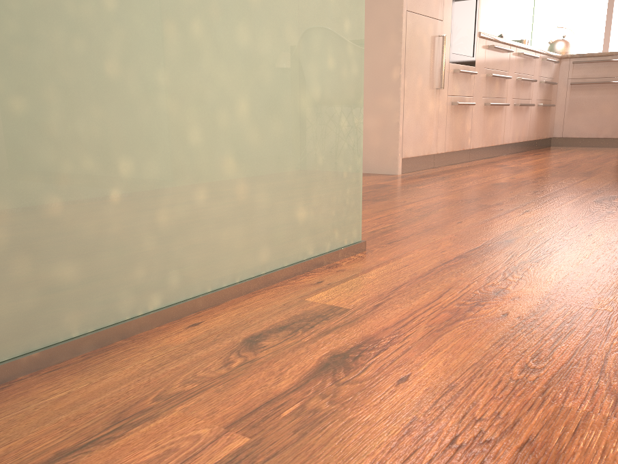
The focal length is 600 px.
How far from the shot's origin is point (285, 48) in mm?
1257

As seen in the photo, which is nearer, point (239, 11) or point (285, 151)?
point (239, 11)

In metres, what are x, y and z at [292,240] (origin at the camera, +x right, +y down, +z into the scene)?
(-0.04, 0.02, 1.34)

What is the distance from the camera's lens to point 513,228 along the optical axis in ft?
6.23

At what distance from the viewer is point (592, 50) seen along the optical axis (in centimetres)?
1069

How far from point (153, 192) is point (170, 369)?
1.02ft

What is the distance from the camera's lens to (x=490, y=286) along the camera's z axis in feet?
4.11

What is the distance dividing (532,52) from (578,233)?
4.13m

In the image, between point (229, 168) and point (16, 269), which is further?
point (229, 168)

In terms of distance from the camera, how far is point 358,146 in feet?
5.02

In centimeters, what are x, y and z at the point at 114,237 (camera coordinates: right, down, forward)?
(-31, 1, 95)

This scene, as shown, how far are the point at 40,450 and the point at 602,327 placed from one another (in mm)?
873

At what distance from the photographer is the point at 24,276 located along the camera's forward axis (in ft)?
2.72

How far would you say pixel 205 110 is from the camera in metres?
1.09

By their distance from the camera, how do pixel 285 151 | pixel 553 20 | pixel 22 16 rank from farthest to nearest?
pixel 553 20 > pixel 285 151 > pixel 22 16

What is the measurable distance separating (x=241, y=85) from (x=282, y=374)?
0.58m

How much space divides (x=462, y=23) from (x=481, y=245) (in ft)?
9.55

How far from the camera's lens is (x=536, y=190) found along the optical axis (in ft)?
9.23

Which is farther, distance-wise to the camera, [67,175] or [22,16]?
[67,175]

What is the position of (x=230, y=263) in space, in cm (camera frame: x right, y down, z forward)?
(-15, 6, 118)

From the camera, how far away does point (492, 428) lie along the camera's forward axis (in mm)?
676

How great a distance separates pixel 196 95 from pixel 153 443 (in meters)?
0.63

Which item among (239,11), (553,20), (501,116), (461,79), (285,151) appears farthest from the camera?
(553,20)
